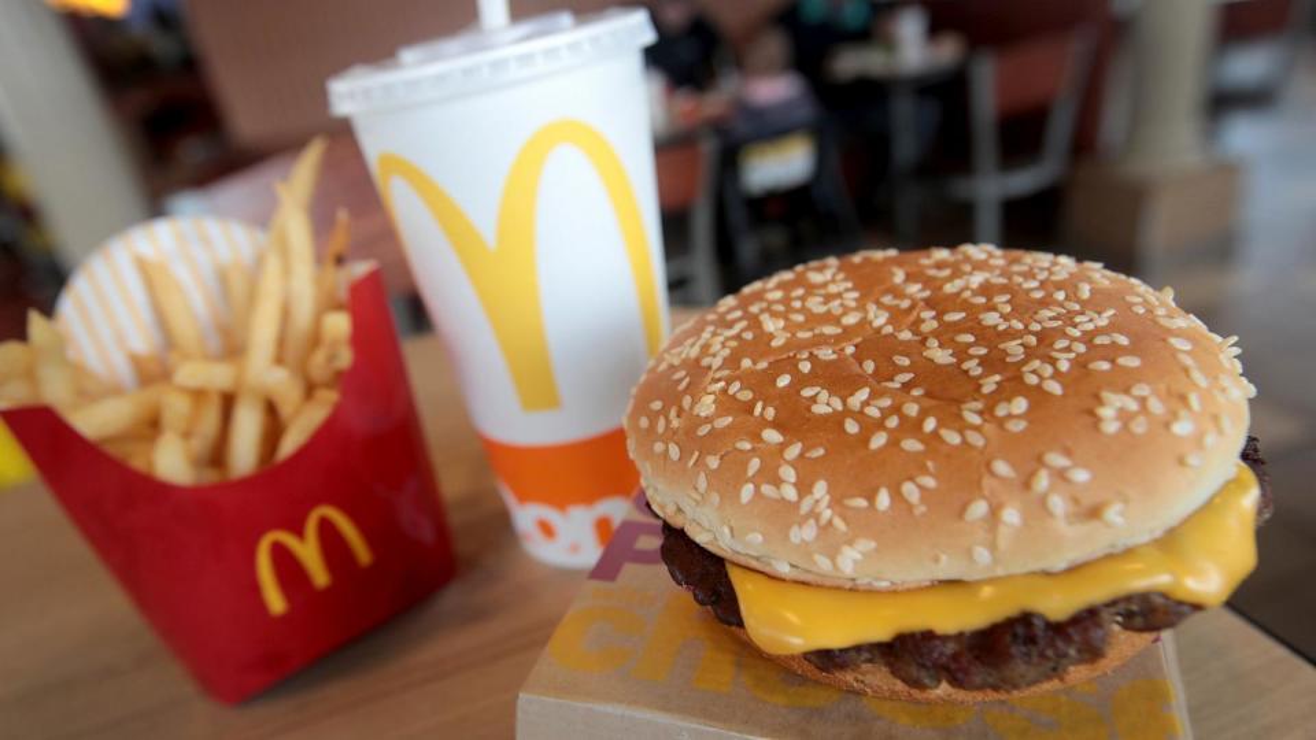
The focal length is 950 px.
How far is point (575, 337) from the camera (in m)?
0.25
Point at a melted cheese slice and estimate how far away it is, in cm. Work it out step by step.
Location: (998, 599)
Edges: (747, 628), (1253, 546)
Span in pixels = √((1253 − 747)² + (628 − 546)²) = 513 px
Actual span ≈ 9.2 cm
Distance = focal length × actual span ÷ span in pixels = 950 × 9.2 ÷ 513 = 17.0 cm
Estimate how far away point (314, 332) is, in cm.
25.6
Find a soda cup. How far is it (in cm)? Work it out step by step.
Location: (529, 244)
Edges: (492, 30), (587, 565)
Span in pixels = √((587 − 492)² + (565 − 30)²) = 543 px
Actual span ≈ 13.7 cm
Distance = focal length × actual span ÷ span in pixels = 950 × 13.7 ÷ 543 = 24.0 cm
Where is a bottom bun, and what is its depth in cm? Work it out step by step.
Location: (946, 692)
Edges: (732, 631), (1156, 639)
Span in pixels = √((1156 − 732)² + (639 − 631)²) = 424 px
Actual span ≈ 8.3 cm
Distance = focal length × actual span ÷ span in pixels = 950 × 8.3 ÷ 424 = 18.6 cm
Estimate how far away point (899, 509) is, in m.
0.17
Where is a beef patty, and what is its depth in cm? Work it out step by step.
Location: (963, 651)
Edges: (671, 573), (1189, 614)
Span in pixels = √((1189 − 671)² + (614 − 573)²) = 520 px
Actual span ≈ 9.4 cm
Distance = focal length × actual span ÷ span in pixels = 950 × 9.4 ÷ 520 = 17.2 cm
